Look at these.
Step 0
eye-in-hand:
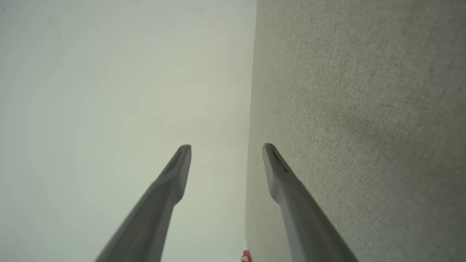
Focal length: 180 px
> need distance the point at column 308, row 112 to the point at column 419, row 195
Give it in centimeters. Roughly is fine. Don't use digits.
Eleven centimetres
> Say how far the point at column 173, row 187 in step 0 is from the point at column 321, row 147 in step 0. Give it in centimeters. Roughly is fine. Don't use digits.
Fourteen centimetres
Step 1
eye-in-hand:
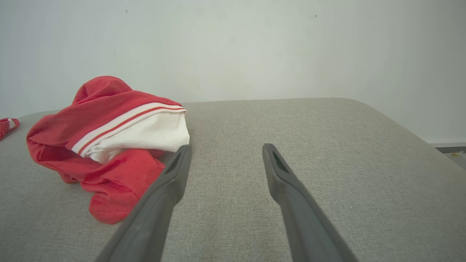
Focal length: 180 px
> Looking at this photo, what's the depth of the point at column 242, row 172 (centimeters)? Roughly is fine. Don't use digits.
Twenty-five centimetres
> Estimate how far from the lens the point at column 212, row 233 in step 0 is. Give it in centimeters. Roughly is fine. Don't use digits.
Ninety-five centimetres
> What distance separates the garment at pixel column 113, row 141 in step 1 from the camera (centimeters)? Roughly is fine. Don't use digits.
Twenty-one centimetres
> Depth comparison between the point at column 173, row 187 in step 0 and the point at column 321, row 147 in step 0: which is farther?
The point at column 321, row 147 in step 0
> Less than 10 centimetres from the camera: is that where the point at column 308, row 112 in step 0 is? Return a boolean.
False
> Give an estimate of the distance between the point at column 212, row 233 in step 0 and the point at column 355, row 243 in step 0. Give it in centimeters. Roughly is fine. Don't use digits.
Ninety-three centimetres
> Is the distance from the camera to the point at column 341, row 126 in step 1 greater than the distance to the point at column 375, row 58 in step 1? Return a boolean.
False
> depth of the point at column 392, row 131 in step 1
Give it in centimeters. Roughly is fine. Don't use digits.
Thirty-four centimetres
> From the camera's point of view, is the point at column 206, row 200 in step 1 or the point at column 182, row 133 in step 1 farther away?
The point at column 182, row 133 in step 1
